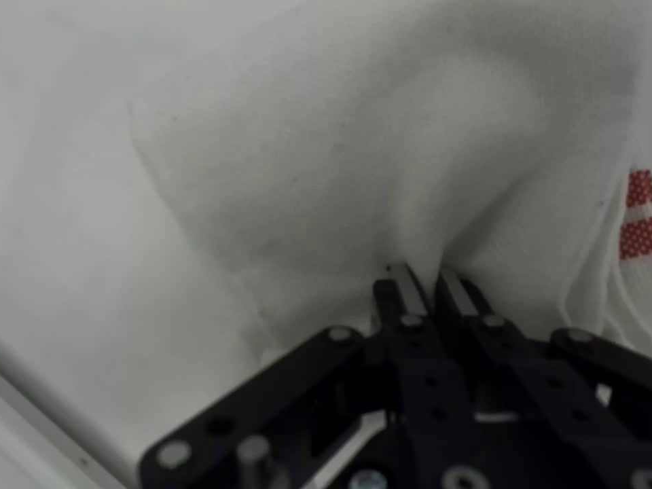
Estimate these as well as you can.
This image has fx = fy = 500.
[request] Which of the point at 197,165 and the point at 34,137 is the camera farther from?
[reply] the point at 34,137
[request] Give me the range from the camera to the point at 599,443. Measure in cm.
[reply] 7.9 cm
[request] what depth is the point at 295,240 at
Measure in cm.
[reply] 16.9 cm
[request] distance from the point at 295,240 to the point at 252,252 (cm)?
[reply] 1.6 cm
[request] Straight-line distance, the point at 34,137 to the point at 599,443 (cm)?
[reply] 22.4 cm
[request] Distance from camera to the point at 252,252: does it exceed 20 cm? (yes/no)
[reply] no
[request] Tell me how far into the scene the point at 610,275 sits, measured from the camera. Measure in cm.
[reply] 15.6 cm
[request] distance from the point at 1,458 to the point at 197,165 (cm)?
[reply] 18.5 cm
